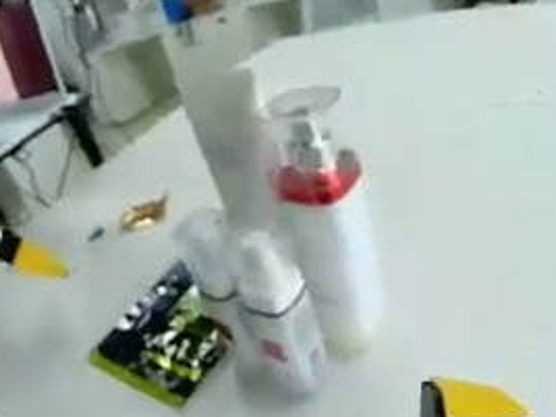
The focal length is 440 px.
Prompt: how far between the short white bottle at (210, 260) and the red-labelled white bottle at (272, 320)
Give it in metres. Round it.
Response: 0.05 m

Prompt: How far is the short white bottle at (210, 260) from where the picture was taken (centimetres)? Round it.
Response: 23 cm

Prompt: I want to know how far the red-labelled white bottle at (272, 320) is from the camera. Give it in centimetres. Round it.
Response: 22 cm

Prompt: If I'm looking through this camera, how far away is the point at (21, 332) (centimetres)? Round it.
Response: 38 cm

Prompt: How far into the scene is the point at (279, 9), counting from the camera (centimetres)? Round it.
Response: 255 cm

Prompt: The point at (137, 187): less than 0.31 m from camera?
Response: no

